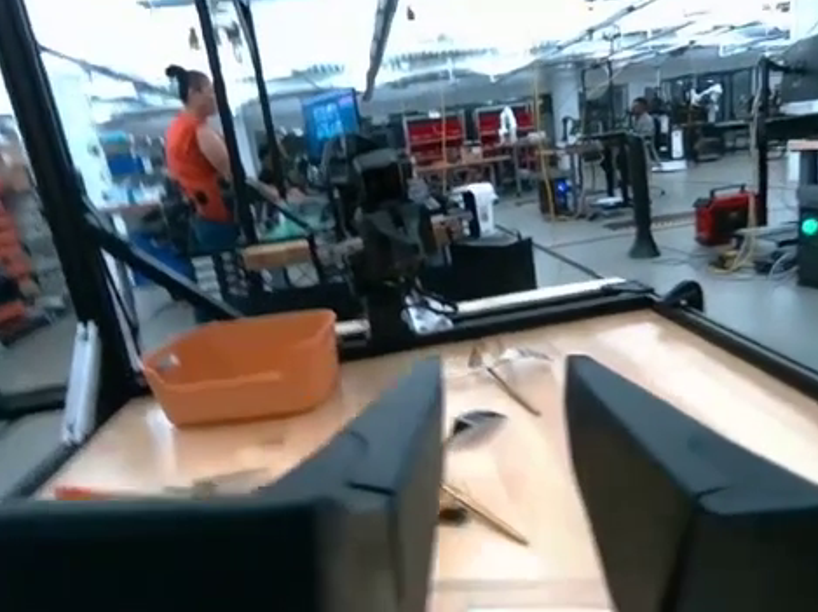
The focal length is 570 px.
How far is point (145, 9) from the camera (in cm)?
404.5
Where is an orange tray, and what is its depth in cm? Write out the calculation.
Pixel: (218, 391)
Edges: (148, 382), (337, 358)
Apparent size = √((337 − 148)² + (382 − 358)²) = 191 px
True size ≈ 20.1 cm
Distance from the camera = focal length × true size / apparent size = 570 × 20.1 / 191 = 60.0 cm
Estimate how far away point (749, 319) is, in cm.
325.2
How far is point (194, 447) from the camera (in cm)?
57.4
